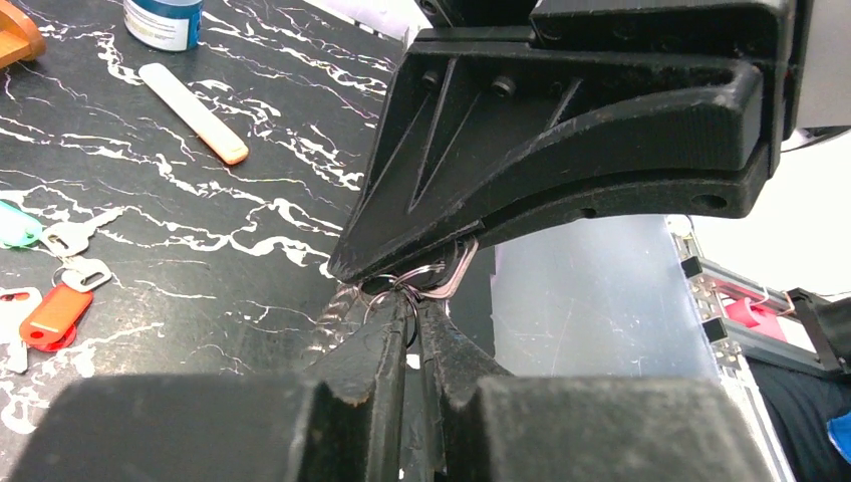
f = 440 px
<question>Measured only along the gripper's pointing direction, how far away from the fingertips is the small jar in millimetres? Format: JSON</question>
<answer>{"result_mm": 325}</answer>
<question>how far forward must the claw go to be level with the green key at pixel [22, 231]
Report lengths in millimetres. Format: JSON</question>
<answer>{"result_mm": 105}</answer>
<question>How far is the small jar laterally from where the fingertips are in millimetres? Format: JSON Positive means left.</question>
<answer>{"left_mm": 238}</answer>
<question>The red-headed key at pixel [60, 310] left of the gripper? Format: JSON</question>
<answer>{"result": true}</answer>
